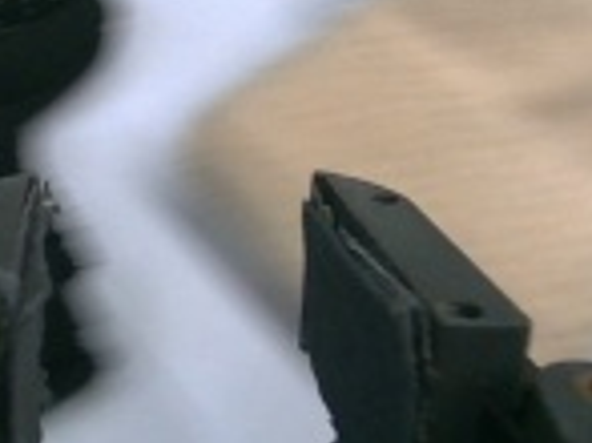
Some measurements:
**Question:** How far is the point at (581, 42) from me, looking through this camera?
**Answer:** Somewhere near 176 mm.

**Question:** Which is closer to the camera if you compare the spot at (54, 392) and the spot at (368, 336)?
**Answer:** The spot at (368, 336) is closer to the camera.

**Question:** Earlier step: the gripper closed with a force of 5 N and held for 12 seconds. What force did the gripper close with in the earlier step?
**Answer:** The gripper closed with a force of 5 N.

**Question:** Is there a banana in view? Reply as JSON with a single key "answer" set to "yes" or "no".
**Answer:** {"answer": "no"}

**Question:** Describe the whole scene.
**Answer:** Two dark gripper fingers stand apart in the foreground, one at the left edge and one toward the right. Behind them is a blurry white surface with a light tan, wood-like object or surface at the upper right. Part of a dark rounded object shows in the top left corner.

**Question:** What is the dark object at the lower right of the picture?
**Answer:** It is a black gripper finger with a worn pad on its inner side.

